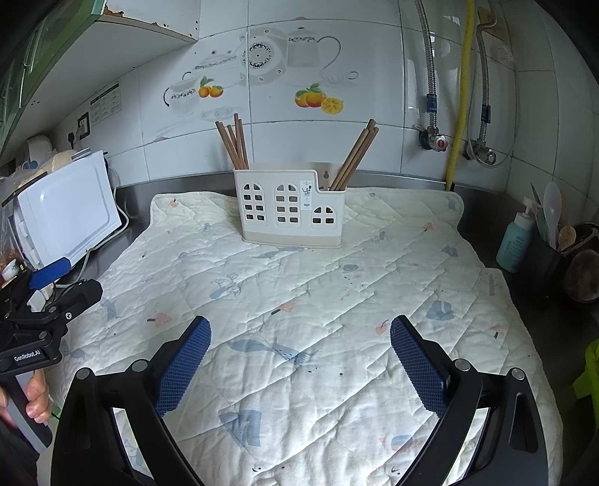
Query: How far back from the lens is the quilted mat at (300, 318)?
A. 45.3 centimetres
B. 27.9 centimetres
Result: B. 27.9 centimetres
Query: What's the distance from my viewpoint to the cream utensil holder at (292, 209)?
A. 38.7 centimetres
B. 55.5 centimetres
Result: A. 38.7 centimetres
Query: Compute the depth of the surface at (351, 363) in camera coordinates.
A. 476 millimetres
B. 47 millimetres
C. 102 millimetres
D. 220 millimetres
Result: D. 220 millimetres
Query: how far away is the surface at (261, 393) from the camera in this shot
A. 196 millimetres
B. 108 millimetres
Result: A. 196 millimetres
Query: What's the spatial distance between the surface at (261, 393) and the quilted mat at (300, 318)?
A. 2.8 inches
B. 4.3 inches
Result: B. 4.3 inches
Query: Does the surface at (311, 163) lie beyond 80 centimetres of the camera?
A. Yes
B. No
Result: B. No
